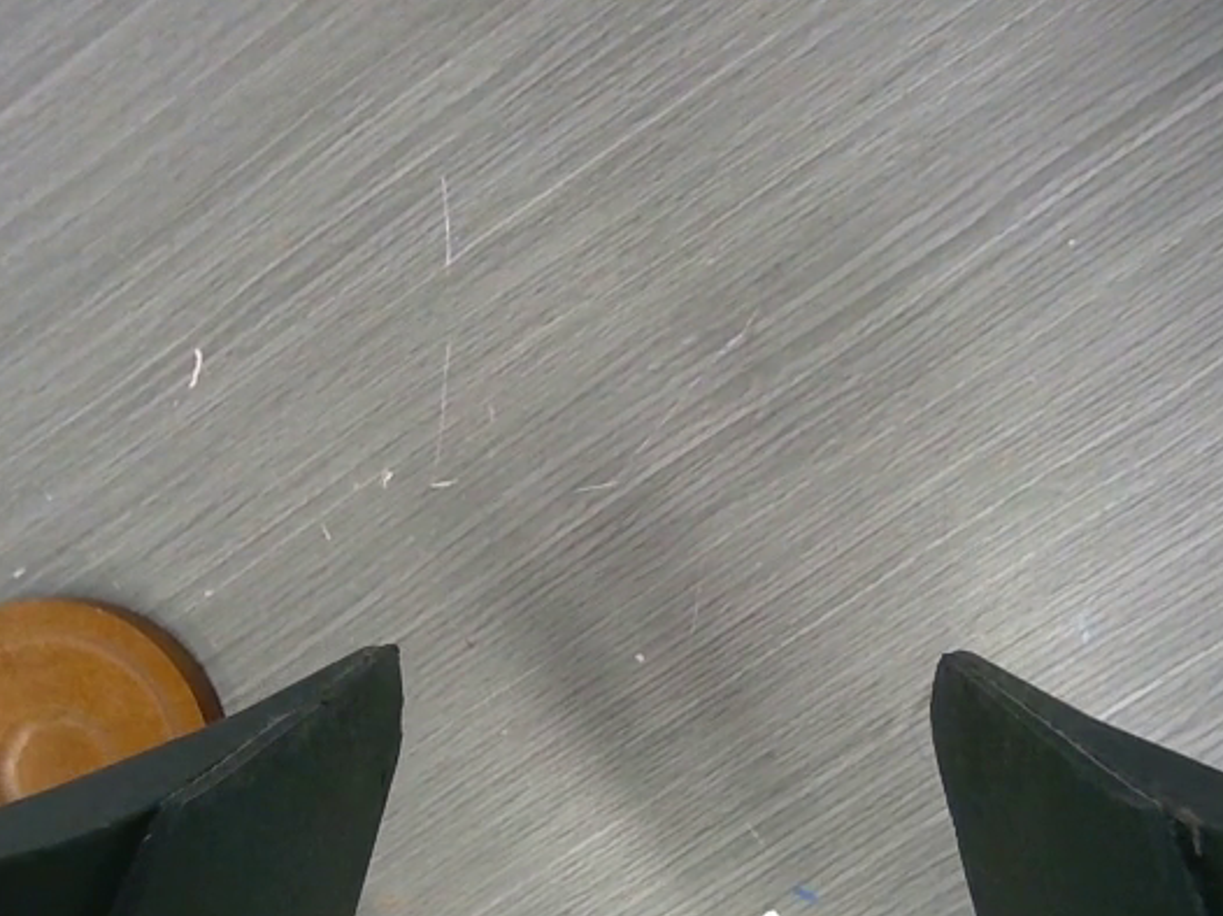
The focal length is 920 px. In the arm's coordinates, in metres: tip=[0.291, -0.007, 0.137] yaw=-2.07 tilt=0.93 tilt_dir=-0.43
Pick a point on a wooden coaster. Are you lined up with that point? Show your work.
Wooden coaster: at (61, 689)
Going straight down, the gripper lands at: (708, 642)
Error right in the picture ≈ -0.200 m
Error up in the picture ≈ -0.015 m
Picture right, in the arm's axes = (cos(yaw), sin(yaw)) = (cos(-2.07), sin(-2.07)) = (-0.479, -0.878)
Picture up, in the arm's axes = (-sin(yaw), cos(yaw)) = (0.878, -0.479)
Move = error right * picture right + error up * picture up = -0.200 * (-0.479, -0.878) + (-0.015) * (0.878, -0.479) = (0.083, 0.183) m
Target = tip + move = (0.291, -0.007) + (0.083, 0.183) = (0.374, 0.176) m
Distance to move = sqrt(0.083^2 + 0.183^2) = 0.201 m
Lined up (within 0.02 m)? 0.201 >= 0.02, so no
